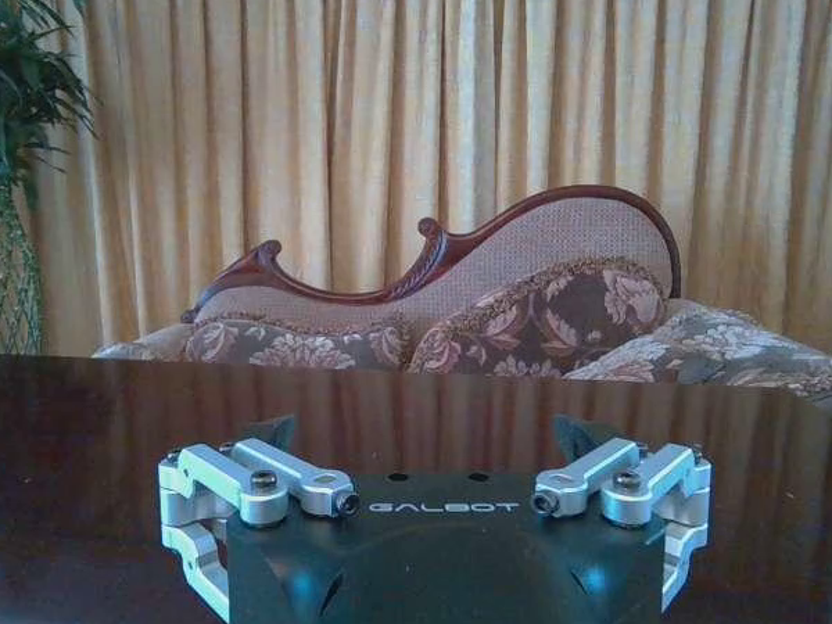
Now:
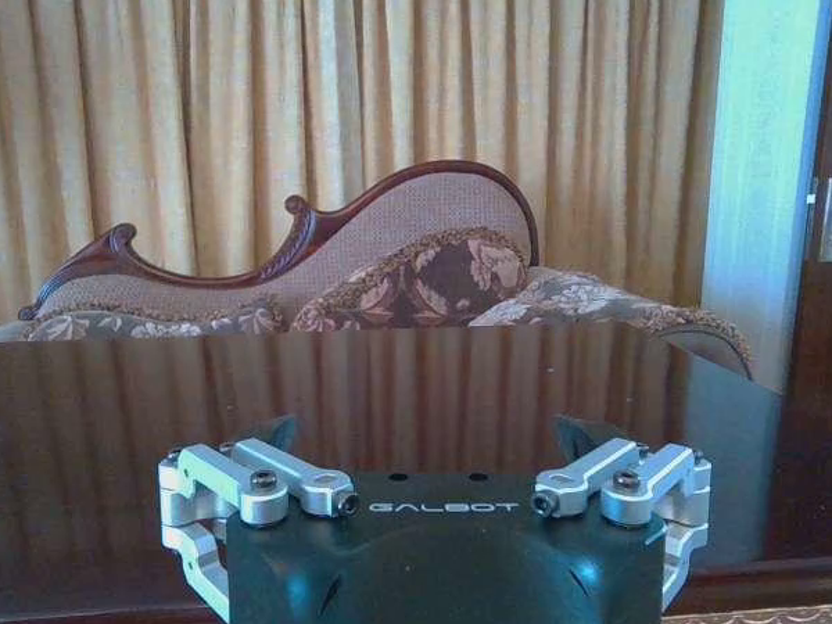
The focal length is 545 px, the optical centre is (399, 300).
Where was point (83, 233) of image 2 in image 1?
[236, 246]
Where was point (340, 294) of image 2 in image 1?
[467, 318]
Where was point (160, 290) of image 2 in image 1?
[299, 303]
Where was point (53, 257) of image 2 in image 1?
[210, 265]
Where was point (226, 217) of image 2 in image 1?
[361, 233]
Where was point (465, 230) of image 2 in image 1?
[600, 260]
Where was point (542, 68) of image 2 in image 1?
[695, 84]
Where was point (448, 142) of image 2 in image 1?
[586, 165]
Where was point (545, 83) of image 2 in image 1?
[697, 100]
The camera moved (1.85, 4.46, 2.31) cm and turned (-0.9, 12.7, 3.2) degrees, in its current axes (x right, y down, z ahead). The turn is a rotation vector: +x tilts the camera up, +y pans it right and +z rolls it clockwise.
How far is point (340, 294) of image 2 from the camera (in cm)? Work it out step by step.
Same point in image 1: (467, 318)
Lens distortion: small
Corrected for the turn = (467, 318) rotated by (0.9, -12.7, -3.2) degrees = (346, 309)
Parallax in y = 309 - 294 = 15 px
Pixels from centre = 309 - 300 = 9 px
Depth = (focal length · move down - pixels from centre · move ahead) / parallax = (545 · 4.46 - 9 · 2.31) / 15 = (2430.7 - 20.79) / 15 = 2409.91 / 15 = 160.7 cm
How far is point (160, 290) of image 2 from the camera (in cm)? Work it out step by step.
Same point in image 1: (299, 303)
Lens distortion: small
Corrected for the turn = (299, 303) rotated by (0.9, -12.7, -3.2) degrees = (167, 304)
Parallax in y = 304 - 290 = 14 px
Pixels from centre = 304 - 300 = 4 px
Depth = (focal length · move down - pixels from centre · move ahead) / parallax = (545 · 4.46 - 4 · 2.31) / 14 = (2430.7 - 9.24) / 14 = 2421.46 / 14 = 173.0 cm
